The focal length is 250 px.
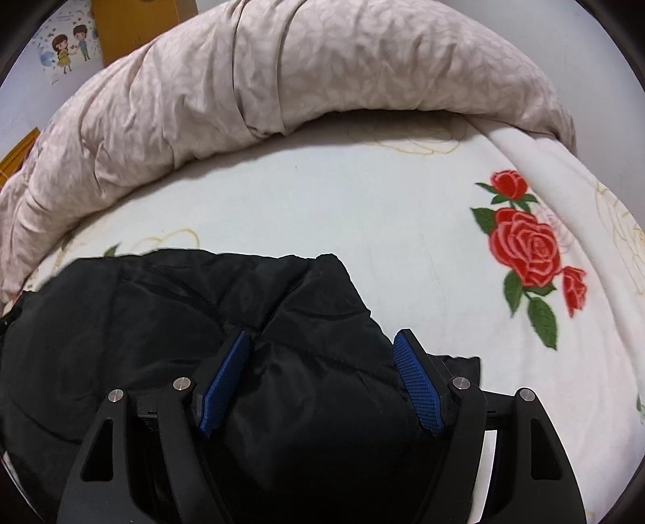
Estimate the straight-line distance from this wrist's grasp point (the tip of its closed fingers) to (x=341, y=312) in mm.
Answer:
18

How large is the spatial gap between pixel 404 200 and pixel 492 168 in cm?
13.6

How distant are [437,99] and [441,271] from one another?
9.67 inches

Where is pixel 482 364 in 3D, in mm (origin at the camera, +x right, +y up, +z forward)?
(109, -64, 133)

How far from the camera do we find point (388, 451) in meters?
0.084

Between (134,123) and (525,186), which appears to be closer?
(525,186)

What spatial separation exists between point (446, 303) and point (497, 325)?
0.045 m

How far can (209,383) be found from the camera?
73mm

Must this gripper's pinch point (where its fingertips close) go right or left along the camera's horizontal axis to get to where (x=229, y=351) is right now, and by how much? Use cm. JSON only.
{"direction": "left", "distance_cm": 4.0}

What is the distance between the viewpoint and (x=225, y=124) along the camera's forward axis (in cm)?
27.3

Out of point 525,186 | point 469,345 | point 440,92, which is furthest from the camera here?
point 440,92

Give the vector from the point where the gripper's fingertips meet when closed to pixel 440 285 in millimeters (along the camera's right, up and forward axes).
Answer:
(89, 25, 42)

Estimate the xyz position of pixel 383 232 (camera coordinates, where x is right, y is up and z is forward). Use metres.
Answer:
(0.053, 0.032, 0.208)

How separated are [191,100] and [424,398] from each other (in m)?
0.374

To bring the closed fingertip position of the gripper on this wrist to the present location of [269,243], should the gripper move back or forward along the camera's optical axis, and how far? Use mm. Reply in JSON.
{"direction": "forward", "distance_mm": 89}

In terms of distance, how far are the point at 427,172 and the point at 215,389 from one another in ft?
0.914

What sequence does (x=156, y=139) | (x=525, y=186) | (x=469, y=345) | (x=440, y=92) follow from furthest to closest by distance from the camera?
(x=156, y=139)
(x=440, y=92)
(x=525, y=186)
(x=469, y=345)

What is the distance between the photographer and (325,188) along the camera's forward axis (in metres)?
0.252

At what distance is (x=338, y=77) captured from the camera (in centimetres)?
23.3

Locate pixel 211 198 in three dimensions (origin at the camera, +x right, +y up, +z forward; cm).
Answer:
(-13.4, 8.7, 27.4)

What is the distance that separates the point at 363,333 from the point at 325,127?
1.089ft

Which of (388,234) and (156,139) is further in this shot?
(156,139)

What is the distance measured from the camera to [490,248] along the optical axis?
17.9cm

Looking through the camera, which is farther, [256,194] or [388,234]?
[256,194]

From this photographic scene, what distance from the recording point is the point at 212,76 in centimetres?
22.3

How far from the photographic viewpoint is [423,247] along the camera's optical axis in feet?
0.634

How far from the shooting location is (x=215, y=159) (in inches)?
13.23
